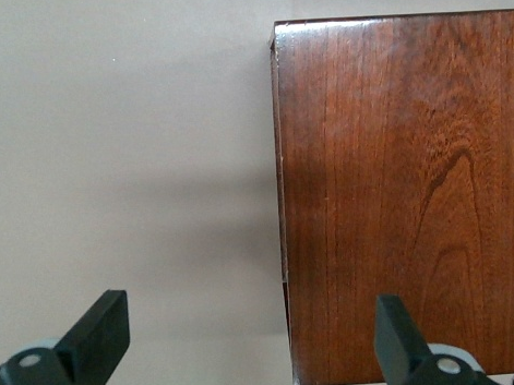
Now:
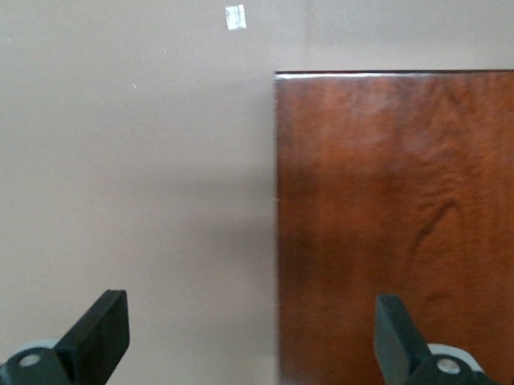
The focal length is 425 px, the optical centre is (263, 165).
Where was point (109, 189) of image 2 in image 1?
[94, 171]
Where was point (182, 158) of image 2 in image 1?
[170, 134]
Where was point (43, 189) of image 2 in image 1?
[21, 176]
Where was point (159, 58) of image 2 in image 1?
[140, 28]
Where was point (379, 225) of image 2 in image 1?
[389, 178]
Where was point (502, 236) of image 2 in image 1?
[513, 182]
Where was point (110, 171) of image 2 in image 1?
[94, 152]
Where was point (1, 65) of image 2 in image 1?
out of view
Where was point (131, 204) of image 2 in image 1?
[118, 186]
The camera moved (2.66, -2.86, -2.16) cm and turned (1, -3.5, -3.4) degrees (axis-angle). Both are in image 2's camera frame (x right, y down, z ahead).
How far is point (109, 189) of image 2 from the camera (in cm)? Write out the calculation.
Match in image 1: (94, 171)
Lens distortion: small
With the camera's turn undone = (94, 171) rotated by (-1, 3.5, 3.4) degrees = (123, 169)
Disparity in y = 169 - 189 = -20 px
Pixels from centre = 169 - 165 = 4 px
Depth = (focal length * move down - pixels from centre * move ahead) / disparity = (425 * (-2.86) - 4 * (-2.16)) / (-20) = (-1215.5 - (-8.64)) / (-20) = -1206.86 / (-20) = 60.3 cm
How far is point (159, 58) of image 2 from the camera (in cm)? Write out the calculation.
Match in image 1: (140, 28)
Lens distortion: small
With the camera's turn undone = (140, 28) rotated by (-1, 3.5, 3.4) degrees = (176, 32)
Disparity in y = 32 - 58 = -26 px
Pixels from centre = 32 - 165 = -133 px
Depth = (focal length * move down - pixels from centre * move ahead) / disparity = (425 * (-2.86) - (-133) * (-2.16)) / (-26) = (-1215.5 - 287.28) / (-26) = -1502.78 / (-26) = 57.8 cm
